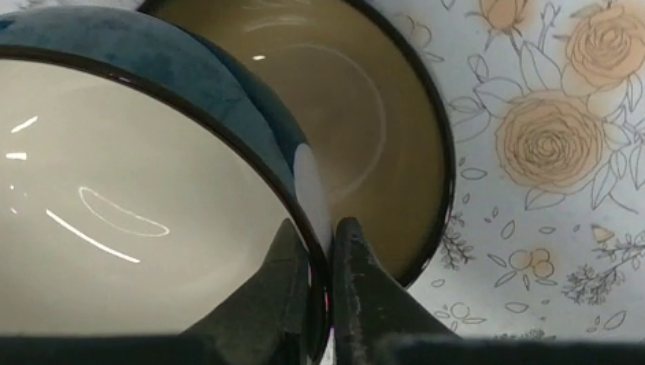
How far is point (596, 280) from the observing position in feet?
0.785

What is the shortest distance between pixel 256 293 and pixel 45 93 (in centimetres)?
7.7

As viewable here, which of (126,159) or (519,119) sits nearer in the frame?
(126,159)

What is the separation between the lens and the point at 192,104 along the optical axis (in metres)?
0.100

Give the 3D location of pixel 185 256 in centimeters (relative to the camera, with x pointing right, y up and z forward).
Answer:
(-3.7, -2.0, 16.1)

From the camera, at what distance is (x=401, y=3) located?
8.80 inches

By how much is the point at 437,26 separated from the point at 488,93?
32 mm

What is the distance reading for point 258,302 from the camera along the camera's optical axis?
91 mm

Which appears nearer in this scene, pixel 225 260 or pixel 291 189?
pixel 291 189

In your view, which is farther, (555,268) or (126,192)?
(555,268)

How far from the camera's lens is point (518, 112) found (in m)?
0.225

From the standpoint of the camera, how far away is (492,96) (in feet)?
0.740

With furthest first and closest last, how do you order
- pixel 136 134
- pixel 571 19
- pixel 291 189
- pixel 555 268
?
pixel 555 268, pixel 571 19, pixel 136 134, pixel 291 189

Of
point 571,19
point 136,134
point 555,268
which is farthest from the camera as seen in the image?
point 555,268

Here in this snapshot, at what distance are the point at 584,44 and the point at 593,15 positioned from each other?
0.41 inches

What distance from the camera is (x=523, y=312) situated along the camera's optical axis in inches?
10.01

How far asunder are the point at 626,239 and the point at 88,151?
0.197 metres

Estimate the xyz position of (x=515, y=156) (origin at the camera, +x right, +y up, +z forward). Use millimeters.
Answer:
(76, 10, 231)

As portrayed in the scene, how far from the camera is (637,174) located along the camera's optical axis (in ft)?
0.720

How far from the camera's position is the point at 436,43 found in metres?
0.225

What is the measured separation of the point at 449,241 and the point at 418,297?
32 millimetres

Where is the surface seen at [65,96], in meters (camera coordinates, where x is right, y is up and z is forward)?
(-0.060, 0.020, 0.137)

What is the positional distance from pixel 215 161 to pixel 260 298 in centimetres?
5.9
